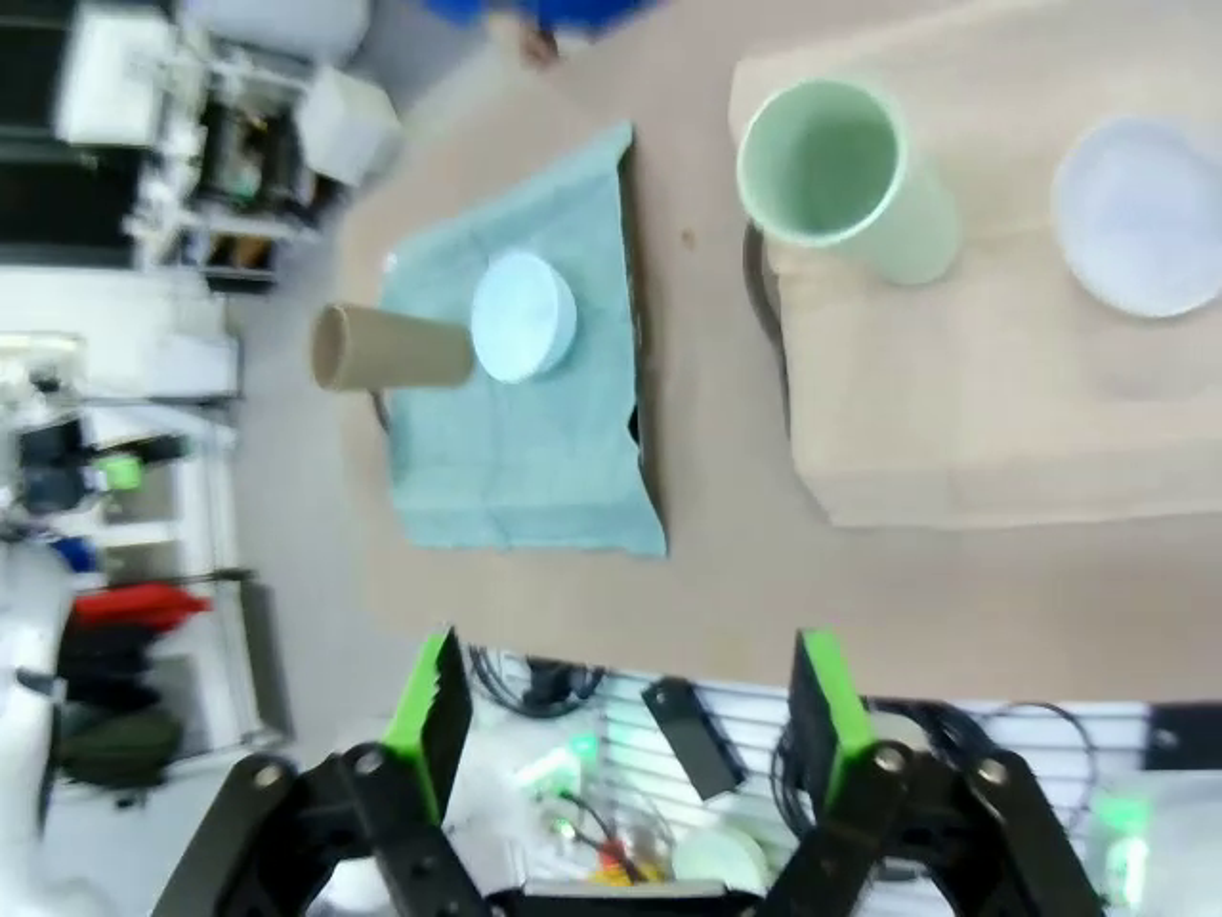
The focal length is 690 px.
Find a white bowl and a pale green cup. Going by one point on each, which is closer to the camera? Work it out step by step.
White bowl: at (524, 310), depth ≈ 58.9 cm
Pale green cup: at (833, 176), depth ≈ 36.4 cm
Comparison: 36.4 < 58.9
Closer: pale green cup
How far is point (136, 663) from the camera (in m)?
3.00
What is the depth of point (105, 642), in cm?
284.3
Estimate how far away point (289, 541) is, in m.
3.22
